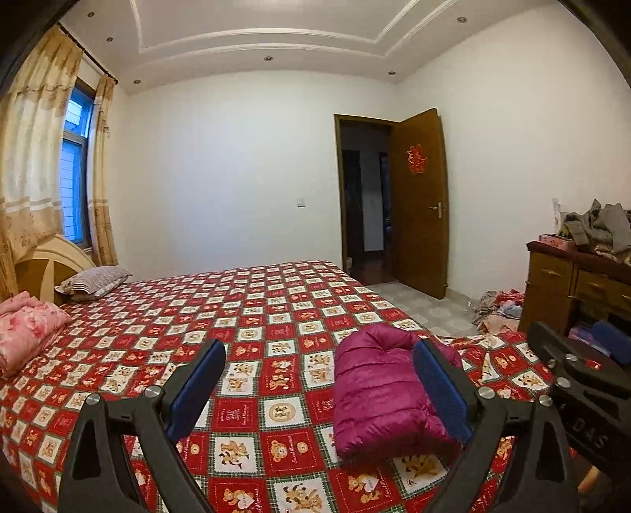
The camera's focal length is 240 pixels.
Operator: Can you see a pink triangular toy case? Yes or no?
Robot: No
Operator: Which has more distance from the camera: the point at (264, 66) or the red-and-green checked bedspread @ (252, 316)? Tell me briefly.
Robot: the point at (264, 66)
